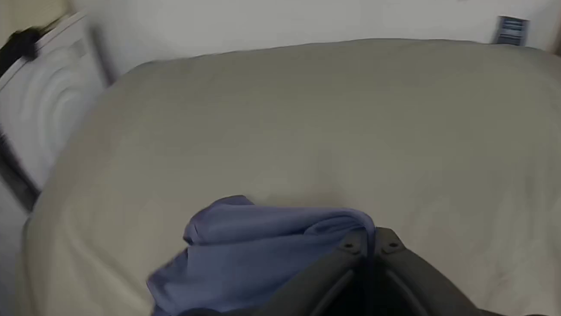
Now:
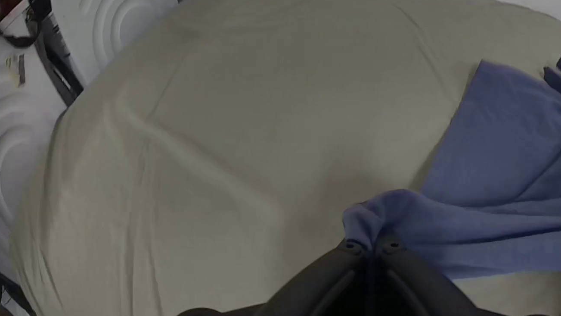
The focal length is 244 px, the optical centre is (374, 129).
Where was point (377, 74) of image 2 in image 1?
[247, 191]
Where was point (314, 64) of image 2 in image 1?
[200, 185]
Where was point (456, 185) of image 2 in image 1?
hidden
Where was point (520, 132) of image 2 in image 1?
hidden
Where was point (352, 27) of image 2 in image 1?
[236, 127]
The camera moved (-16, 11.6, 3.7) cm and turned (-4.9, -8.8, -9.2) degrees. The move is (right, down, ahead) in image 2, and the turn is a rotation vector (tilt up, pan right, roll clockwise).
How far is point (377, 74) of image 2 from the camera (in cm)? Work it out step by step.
In image 1: (247, 191)
Lens distortion: too large to triangulate
Estimated depth ≈ 34.1 cm
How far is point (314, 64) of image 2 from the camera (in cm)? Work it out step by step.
In image 1: (200, 185)
Lens distortion: too large to triangulate
Estimated depth ≈ 35.1 cm
